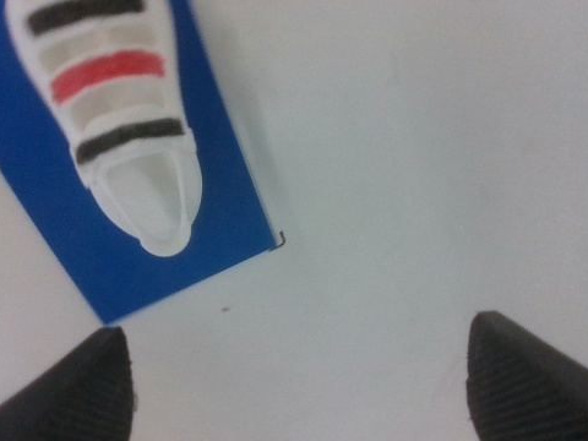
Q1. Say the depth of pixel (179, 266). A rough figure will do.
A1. Approximately 11 inches.

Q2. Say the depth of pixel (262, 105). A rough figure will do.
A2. Approximately 10 inches.

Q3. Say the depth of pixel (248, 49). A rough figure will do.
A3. Approximately 10 inches.

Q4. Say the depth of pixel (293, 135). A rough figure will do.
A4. Approximately 11 inches.

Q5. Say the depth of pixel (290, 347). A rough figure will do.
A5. Approximately 13 inches.

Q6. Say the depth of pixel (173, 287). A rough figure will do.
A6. Approximately 11 inches.

